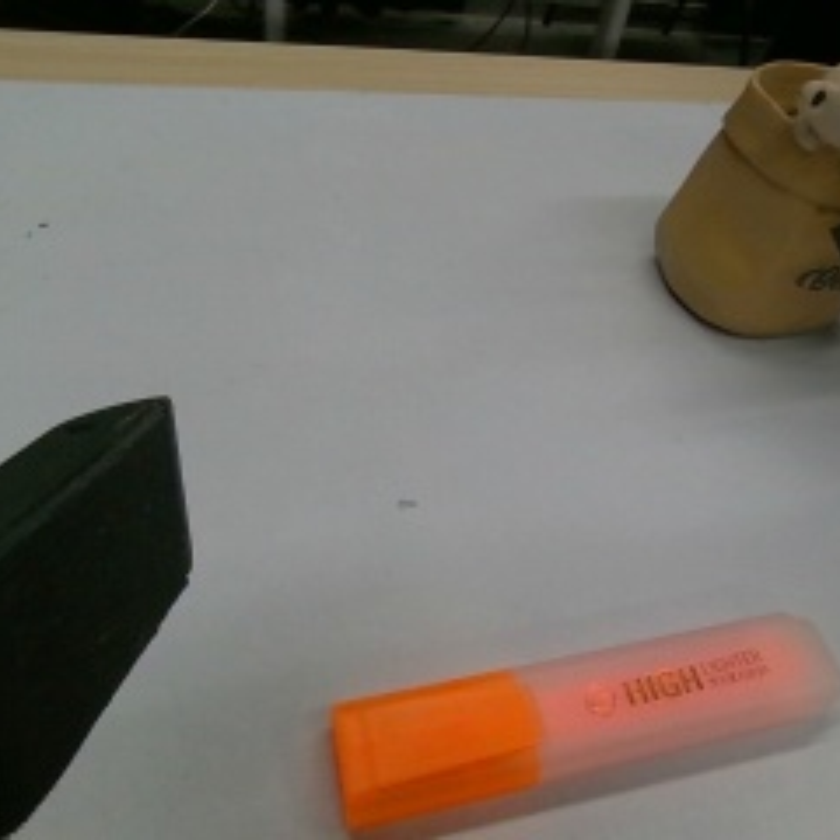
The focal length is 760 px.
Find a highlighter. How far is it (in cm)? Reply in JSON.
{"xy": [589, 719], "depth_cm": 16.5}
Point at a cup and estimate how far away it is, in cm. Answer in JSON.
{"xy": [764, 229], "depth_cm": 26.0}
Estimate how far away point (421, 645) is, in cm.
18.0
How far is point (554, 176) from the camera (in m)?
0.342
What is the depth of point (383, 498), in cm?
20.6
